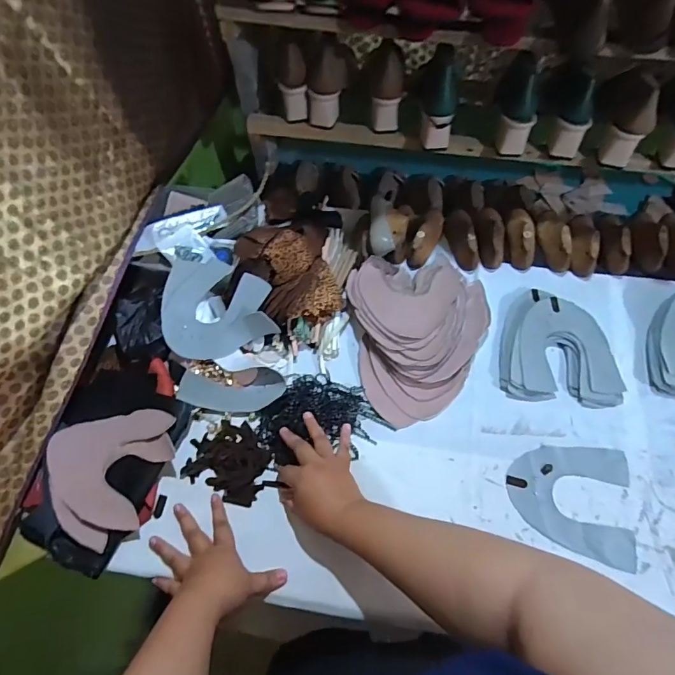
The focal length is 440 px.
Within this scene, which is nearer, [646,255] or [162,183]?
[646,255]

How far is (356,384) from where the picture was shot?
2.311ft

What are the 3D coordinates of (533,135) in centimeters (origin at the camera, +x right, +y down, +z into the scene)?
(34.6, -35.7, 77.9)

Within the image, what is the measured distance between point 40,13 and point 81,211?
246 mm

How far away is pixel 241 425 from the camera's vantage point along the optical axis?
672 mm

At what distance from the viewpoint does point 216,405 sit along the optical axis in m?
0.687

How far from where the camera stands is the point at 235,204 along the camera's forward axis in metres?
0.826

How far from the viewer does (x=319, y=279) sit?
2.414 ft

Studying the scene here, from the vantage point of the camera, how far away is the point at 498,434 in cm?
65.6

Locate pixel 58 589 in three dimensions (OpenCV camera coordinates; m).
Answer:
(-0.531, 0.479, 0.841)

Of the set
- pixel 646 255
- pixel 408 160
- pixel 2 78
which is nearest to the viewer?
pixel 2 78

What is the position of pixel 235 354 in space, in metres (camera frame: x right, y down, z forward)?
(-0.165, 0.027, 0.717)

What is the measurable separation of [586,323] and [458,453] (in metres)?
0.309

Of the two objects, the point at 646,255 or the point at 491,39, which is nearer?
the point at 491,39

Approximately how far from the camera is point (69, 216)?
0.654 meters

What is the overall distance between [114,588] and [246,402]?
1.967 feet

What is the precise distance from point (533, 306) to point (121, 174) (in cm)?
72.2

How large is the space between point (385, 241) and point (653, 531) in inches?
22.20

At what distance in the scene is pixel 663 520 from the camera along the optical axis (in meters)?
0.589

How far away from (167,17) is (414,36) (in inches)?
18.88

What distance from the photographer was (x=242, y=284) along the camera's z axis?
27.91 inches

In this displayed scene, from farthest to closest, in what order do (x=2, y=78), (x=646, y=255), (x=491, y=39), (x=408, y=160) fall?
(x=408, y=160) > (x=646, y=255) > (x=491, y=39) > (x=2, y=78)

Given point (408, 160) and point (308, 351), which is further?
point (408, 160)
